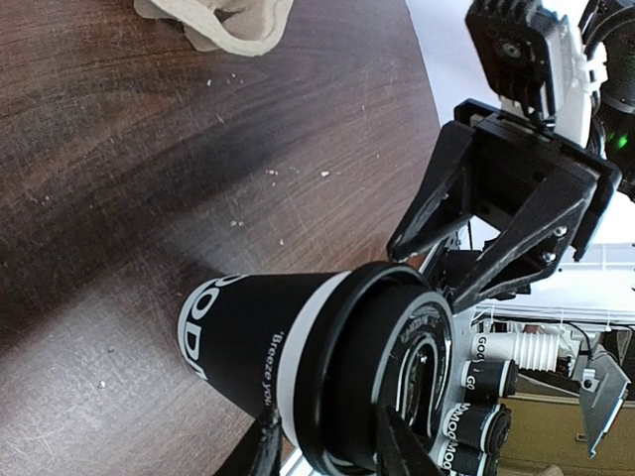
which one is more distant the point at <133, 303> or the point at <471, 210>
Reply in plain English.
Of the point at <133, 303> and the point at <471, 210>, the more distant from the viewpoint is the point at <471, 210>.
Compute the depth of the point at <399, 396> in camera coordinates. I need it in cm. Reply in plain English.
From the viewpoint of this photo, the point at <399, 396> is 10.4 cm away.
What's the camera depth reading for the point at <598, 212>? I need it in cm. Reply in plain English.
In this image, the depth of the point at <598, 212> is roughly 12.9 cm.
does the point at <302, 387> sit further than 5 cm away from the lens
yes
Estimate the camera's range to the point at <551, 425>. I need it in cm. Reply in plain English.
The point at <551, 425> has a depth from the camera of 206.4 cm.
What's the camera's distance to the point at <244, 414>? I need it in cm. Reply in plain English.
The range from the camera to the point at <244, 414> is 20.4 cm.
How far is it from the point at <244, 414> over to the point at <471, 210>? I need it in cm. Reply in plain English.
The point at <244, 414> and the point at <471, 210> are 19.9 cm apart.
